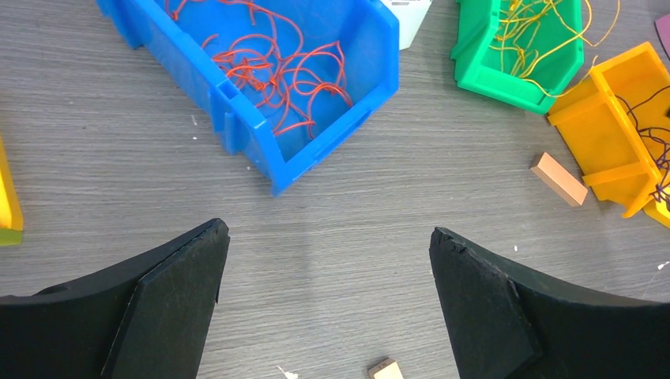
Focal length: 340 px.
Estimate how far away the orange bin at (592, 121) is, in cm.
36.8
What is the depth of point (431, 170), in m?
0.379
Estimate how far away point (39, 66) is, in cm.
29.2
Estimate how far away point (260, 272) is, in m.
0.304
